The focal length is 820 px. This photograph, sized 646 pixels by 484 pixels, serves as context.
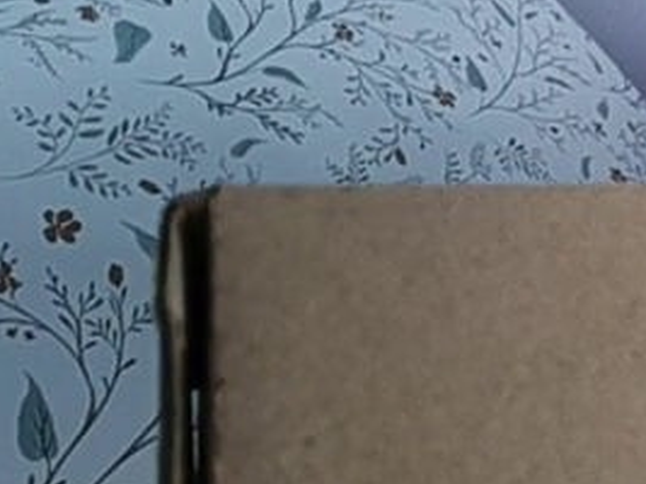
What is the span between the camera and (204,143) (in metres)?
0.380

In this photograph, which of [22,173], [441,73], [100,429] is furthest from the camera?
[441,73]

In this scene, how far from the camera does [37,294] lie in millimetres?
294

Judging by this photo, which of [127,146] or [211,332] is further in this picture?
[127,146]

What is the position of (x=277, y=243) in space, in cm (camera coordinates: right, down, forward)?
(-0.3, 0.0, 6.1)

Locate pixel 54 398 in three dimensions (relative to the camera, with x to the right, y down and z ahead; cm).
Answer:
(-9.3, 5.6, 27.6)

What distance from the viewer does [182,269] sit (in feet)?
0.199

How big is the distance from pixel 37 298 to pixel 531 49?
0.454 meters

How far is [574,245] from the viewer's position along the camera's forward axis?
0.065 m

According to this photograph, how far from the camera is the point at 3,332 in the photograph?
0.912 feet

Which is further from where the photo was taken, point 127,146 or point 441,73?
point 441,73

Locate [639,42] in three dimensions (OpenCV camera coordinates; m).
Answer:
(0.299, -0.179, 0.719)

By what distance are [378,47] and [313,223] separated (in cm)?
45.7

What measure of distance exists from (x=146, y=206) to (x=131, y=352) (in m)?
0.070

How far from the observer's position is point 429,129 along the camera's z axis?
481 mm

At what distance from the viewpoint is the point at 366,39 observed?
0.501 metres

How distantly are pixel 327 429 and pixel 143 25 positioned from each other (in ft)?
1.246

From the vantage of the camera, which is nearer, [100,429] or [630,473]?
[630,473]

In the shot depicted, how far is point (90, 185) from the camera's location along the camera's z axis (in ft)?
1.093

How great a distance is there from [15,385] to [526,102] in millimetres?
412

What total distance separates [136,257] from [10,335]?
65 mm

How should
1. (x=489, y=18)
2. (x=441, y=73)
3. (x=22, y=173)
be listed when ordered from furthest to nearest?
(x=489, y=18) → (x=441, y=73) → (x=22, y=173)

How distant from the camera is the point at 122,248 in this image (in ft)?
1.068
